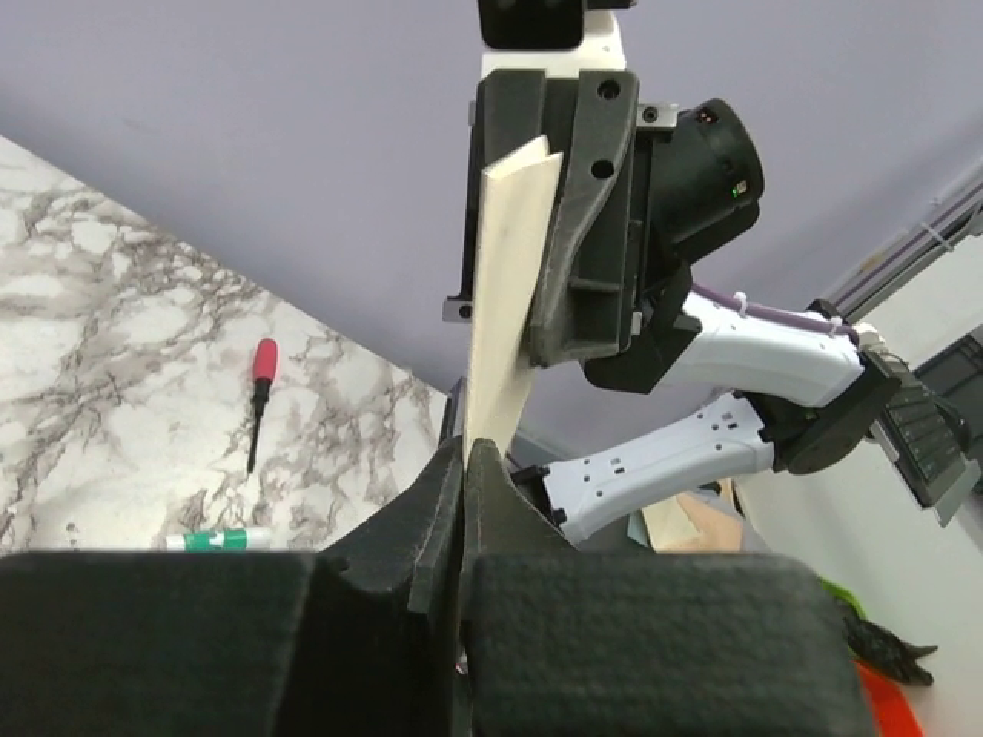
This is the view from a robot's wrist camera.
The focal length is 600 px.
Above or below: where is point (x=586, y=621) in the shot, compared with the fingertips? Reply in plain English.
In the shot, point (x=586, y=621) is below the fingertips.
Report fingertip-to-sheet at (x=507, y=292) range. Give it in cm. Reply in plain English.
I'd put it at 4.0 centimeters.
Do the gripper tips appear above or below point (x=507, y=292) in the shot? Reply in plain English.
In the shot, the gripper tips are below point (x=507, y=292).
